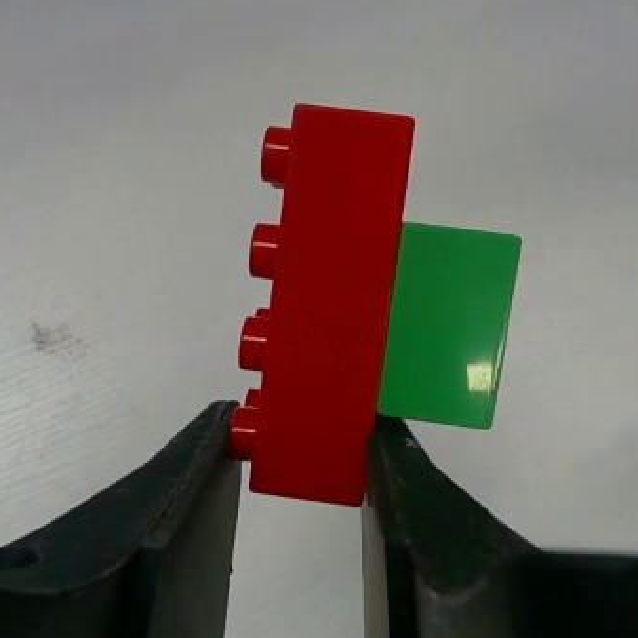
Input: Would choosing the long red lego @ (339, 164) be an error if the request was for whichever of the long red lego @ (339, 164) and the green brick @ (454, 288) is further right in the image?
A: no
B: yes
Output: B
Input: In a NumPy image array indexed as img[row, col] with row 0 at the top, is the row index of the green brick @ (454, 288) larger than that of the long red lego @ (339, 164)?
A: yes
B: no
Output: A
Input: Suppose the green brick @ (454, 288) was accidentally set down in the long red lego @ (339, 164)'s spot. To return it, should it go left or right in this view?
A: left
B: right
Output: B
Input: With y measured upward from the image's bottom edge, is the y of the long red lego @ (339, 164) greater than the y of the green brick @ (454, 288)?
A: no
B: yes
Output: B
